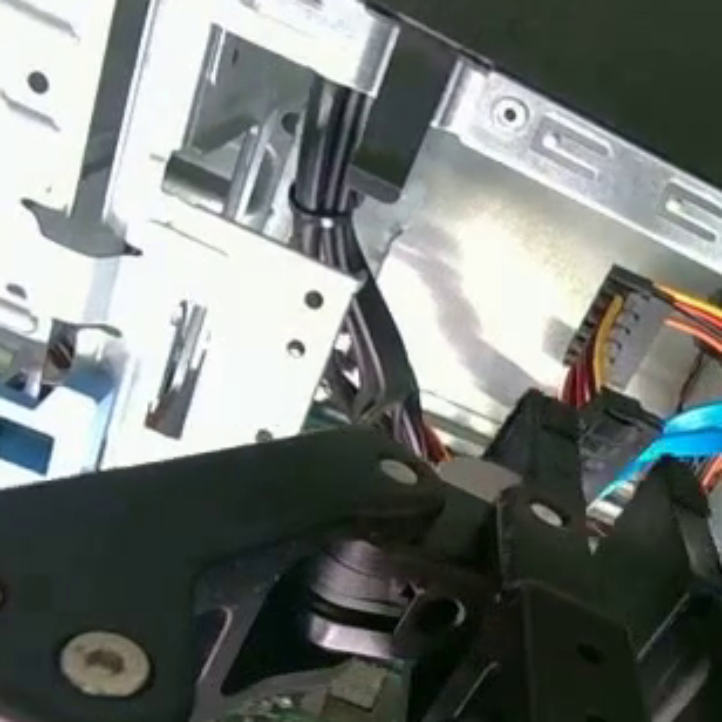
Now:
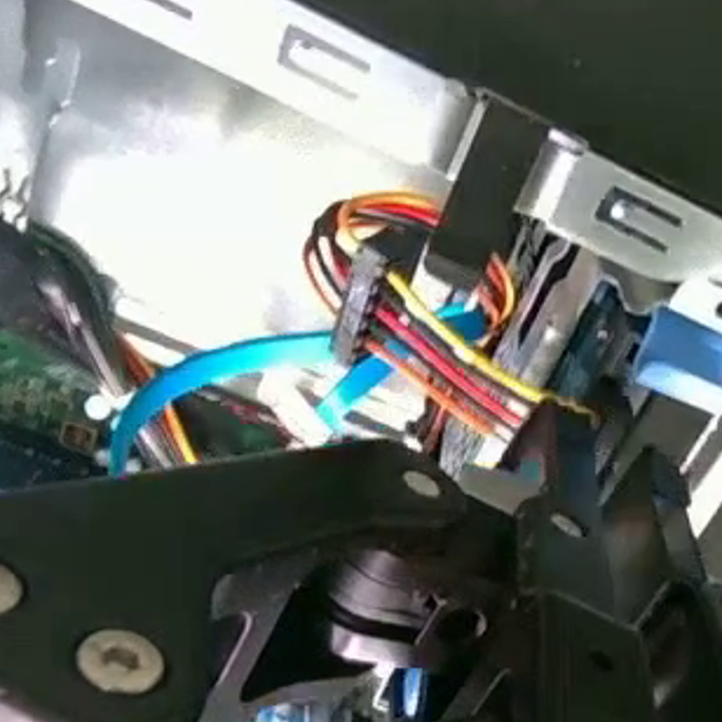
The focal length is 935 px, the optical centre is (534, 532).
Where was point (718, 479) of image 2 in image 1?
out of view
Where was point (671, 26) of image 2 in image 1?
out of view
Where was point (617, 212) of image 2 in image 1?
out of view
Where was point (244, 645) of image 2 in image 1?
on the gripper
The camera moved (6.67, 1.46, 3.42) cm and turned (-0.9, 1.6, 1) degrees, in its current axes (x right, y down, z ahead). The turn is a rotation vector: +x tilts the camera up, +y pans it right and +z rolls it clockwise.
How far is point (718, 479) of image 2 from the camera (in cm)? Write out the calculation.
In image 1: out of view, so can't triangulate
Estimated depth ≈ 17.2 cm
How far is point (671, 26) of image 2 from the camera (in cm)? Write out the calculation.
In image 1: out of view, so can't triangulate
Estimated depth ≈ 11.4 cm
